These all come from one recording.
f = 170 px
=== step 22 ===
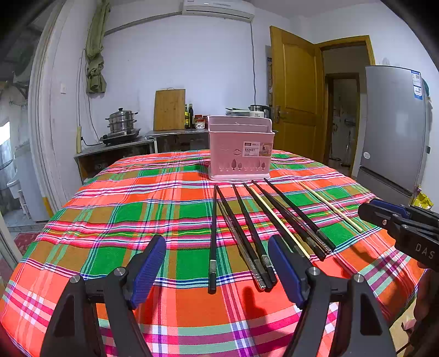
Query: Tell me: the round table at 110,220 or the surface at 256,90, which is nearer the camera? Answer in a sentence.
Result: Comparing the round table at 110,220 and the surface at 256,90, the smaller distance from the camera belongs to the round table at 110,220.
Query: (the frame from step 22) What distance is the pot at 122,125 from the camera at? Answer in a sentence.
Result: In camera coordinates, the pot at 122,125 has a depth of 121.5 centimetres.
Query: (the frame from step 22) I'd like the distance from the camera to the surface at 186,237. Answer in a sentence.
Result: The depth of the surface at 186,237 is 20.9 centimetres.
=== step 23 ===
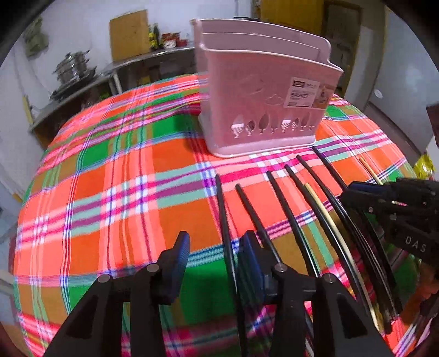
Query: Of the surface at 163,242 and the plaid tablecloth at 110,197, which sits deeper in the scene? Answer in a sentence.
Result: Out of the surface at 163,242 and the plaid tablecloth at 110,197, the one further from the camera is the plaid tablecloth at 110,197.
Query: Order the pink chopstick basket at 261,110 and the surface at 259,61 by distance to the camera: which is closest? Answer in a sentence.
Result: In this photo, of the pink chopstick basket at 261,110 and the surface at 259,61, the one closer to the camera is the surface at 259,61.
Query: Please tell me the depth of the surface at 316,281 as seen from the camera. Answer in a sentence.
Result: Looking through the camera, the surface at 316,281 is about 6.0 centimetres away.
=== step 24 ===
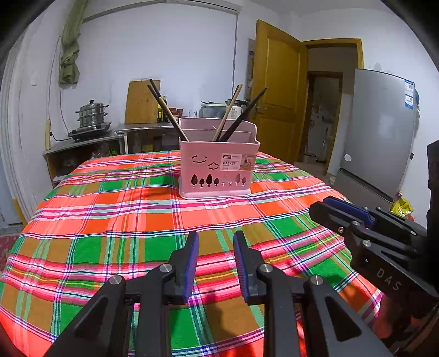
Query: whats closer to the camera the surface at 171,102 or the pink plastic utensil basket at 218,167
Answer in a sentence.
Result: Of the surface at 171,102 and the pink plastic utensil basket at 218,167, the lower depth value goes to the pink plastic utensil basket at 218,167.
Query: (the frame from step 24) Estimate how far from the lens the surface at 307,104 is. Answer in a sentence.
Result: The range from the camera to the surface at 307,104 is 271.1 centimetres.
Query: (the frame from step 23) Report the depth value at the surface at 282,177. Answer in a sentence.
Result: The estimated depth of the surface at 282,177 from the camera is 15.7 centimetres.
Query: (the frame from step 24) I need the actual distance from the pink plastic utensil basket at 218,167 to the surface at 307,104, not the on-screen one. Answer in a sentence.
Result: The surface at 307,104 lies at a distance from the pink plastic utensil basket at 218,167 of about 348.0 centimetres.
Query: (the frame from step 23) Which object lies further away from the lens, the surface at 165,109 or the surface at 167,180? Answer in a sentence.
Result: Depth comparison of the surface at 165,109 and the surface at 167,180: the farther is the surface at 165,109.
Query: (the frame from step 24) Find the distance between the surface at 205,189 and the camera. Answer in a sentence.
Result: The depth of the surface at 205,189 is 32.2 centimetres.
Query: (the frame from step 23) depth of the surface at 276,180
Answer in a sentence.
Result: By my estimate, the surface at 276,180 is 15.5 centimetres from the camera.
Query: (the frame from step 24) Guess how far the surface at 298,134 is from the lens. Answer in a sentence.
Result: Seen from the camera, the surface at 298,134 lies at a depth of 189.7 centimetres.
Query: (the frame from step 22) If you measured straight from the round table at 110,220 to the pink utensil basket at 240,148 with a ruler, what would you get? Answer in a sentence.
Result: Between the round table at 110,220 and the pink utensil basket at 240,148, the distance is 29.0 centimetres.
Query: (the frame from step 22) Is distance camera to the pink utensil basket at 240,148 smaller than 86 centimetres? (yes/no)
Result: Yes.
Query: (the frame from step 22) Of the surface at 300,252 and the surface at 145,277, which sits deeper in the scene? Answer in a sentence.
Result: Looking at the surface at 300,252 and the surface at 145,277, the one further back is the surface at 300,252.
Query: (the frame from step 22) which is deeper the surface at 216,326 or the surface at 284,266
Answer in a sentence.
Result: Of the surface at 216,326 and the surface at 284,266, the one with the larger depth is the surface at 216,326.
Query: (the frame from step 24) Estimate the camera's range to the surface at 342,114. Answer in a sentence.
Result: The camera's distance to the surface at 342,114 comes out to 204.8 centimetres.
